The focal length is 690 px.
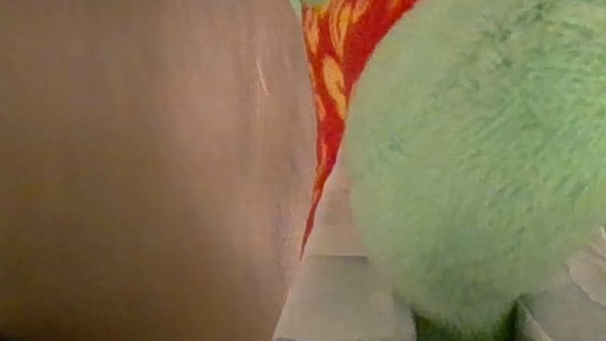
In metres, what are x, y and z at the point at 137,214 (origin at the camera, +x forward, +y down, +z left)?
(0.589, 0.036, 0.135)

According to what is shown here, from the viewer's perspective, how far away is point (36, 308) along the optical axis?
0.62 metres

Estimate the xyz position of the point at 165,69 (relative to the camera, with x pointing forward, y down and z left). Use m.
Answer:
(0.552, -0.079, 0.105)

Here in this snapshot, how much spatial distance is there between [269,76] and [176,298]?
0.692ft

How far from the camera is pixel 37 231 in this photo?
1.975 feet

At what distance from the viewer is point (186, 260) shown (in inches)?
23.50

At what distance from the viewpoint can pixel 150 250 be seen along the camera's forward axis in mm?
597

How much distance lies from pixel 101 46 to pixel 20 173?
128 millimetres

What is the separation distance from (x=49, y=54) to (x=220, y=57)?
0.436 feet

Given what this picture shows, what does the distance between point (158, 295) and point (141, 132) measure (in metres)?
0.14

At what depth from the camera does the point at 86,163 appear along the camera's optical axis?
580 mm

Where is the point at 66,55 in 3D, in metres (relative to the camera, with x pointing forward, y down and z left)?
(0.556, -0.089, 0.181)

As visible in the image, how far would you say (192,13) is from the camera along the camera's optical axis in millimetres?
537

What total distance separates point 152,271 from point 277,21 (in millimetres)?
237

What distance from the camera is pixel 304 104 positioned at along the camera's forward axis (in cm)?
54.9

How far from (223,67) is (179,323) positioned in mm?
228

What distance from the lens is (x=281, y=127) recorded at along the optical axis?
55.6 centimetres

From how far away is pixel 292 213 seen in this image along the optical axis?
568mm
